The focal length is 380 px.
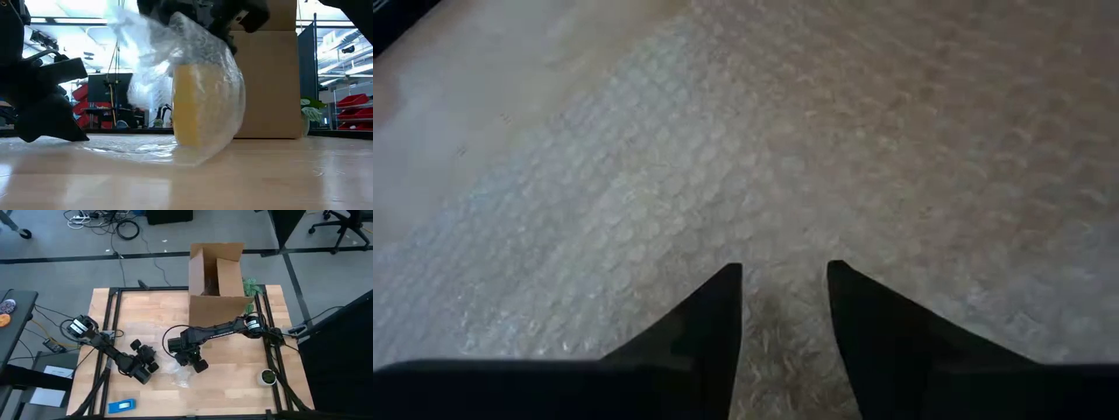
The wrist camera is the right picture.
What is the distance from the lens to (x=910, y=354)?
6.2 cm

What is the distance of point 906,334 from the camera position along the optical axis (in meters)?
0.065

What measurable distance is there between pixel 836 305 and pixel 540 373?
75 mm

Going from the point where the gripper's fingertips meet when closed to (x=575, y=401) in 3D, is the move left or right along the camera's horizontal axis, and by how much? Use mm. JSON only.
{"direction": "left", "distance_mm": 26}

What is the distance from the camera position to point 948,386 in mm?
52

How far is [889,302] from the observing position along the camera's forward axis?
7.8 cm

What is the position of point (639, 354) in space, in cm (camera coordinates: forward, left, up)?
(5.7, 1.7, -2.2)

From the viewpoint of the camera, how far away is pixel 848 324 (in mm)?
89

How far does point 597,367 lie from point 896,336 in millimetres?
53

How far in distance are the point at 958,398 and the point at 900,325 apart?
0.018 m

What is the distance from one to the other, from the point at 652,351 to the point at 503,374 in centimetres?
2.6

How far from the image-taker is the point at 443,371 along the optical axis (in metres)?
0.034

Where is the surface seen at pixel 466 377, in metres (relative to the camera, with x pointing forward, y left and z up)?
(0.034, 0.026, -0.015)

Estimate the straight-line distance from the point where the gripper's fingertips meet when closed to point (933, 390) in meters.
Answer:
0.057

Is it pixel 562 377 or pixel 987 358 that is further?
pixel 987 358

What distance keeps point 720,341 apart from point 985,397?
43 millimetres

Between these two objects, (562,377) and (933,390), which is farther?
(933,390)

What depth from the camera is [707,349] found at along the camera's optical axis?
2.44 inches

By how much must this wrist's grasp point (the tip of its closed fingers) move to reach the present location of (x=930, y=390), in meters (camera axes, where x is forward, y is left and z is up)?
(-0.053, -0.017, -0.008)

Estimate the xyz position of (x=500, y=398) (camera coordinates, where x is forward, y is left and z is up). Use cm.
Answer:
(3.5, 2.3, -1.7)

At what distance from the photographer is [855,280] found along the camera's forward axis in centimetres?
9.1

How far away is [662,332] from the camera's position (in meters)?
0.065
